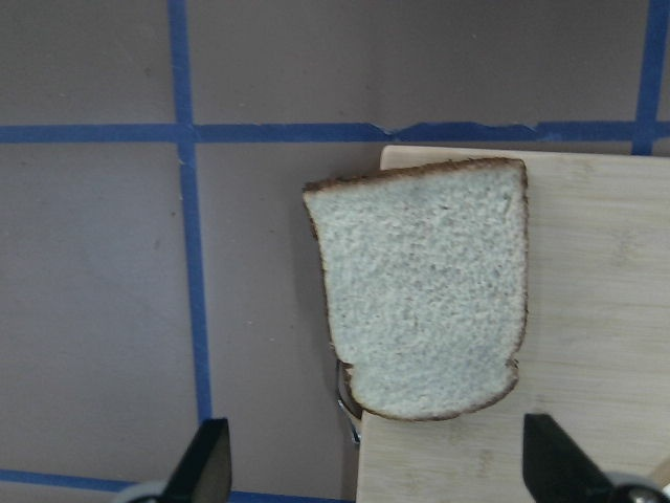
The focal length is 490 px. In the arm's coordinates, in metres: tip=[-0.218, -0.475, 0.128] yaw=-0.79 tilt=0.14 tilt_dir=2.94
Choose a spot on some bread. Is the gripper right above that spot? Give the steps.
Bread: at (424, 245)
Spot straight below the gripper: (381, 330)
Gap right in the image: about 0.021 m
Gap up in the image: about 0.044 m
Image right, in the arm's axes = (cos(yaw), sin(yaw)) = (cos(-0.79), sin(-0.79)) = (0.704, -0.710)
Image up, in the arm's axes = (-sin(yaw), cos(yaw)) = (0.710, 0.704)
Move = gap right * image right + gap up * image up = 0.021 * (0.704, -0.710) + 0.044 * (0.710, 0.704) = (0.046, 0.016) m
Goal = tip + move = (-0.218, -0.475) + (0.046, 0.016) = (-0.172, -0.459) m
Distance to move = sqrt(0.046^2 + 0.016^2) = 0.049 m
Lined up (within 0.02 m)? 0.049 >= 0.02, so no
